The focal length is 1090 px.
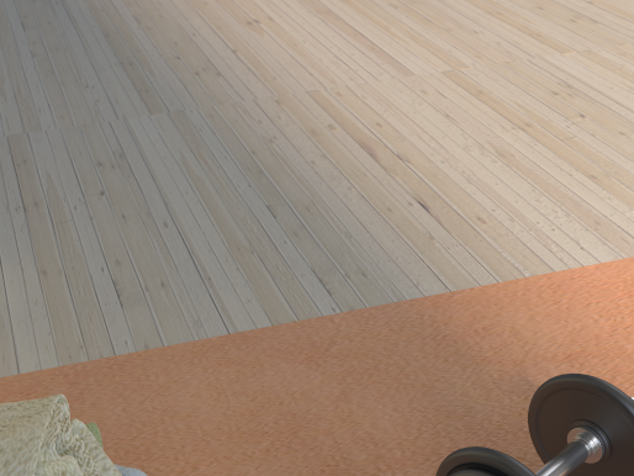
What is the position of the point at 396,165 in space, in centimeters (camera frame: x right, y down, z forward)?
(17, -15, 234)

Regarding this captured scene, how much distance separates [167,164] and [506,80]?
930 millimetres

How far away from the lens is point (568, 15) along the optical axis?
3.28 m

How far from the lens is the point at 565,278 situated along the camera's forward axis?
190 centimetres

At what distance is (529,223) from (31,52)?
1693 millimetres

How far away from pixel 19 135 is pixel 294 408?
129 centimetres

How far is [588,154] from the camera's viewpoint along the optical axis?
7.77 ft

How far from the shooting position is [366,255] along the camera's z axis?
199 cm

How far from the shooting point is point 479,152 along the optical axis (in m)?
2.40

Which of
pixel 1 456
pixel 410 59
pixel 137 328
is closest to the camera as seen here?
pixel 1 456

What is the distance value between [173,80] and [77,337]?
4.12 ft

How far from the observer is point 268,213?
2.15 meters

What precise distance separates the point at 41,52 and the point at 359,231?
4.82 feet

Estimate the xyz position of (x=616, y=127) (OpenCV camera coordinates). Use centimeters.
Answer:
(66, -24, 250)

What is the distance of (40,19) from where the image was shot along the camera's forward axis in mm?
3445

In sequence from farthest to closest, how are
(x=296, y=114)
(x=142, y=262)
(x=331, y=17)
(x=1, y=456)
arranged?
(x=331, y=17) → (x=296, y=114) → (x=142, y=262) → (x=1, y=456)

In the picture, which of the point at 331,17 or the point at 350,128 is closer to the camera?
the point at 350,128

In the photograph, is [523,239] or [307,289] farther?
[523,239]

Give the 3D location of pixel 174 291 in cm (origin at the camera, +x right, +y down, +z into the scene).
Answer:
(-25, 9, 189)

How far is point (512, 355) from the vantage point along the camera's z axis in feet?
5.54

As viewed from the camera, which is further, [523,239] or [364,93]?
[364,93]

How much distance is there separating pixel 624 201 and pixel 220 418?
1005mm

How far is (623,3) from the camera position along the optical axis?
3.37 m
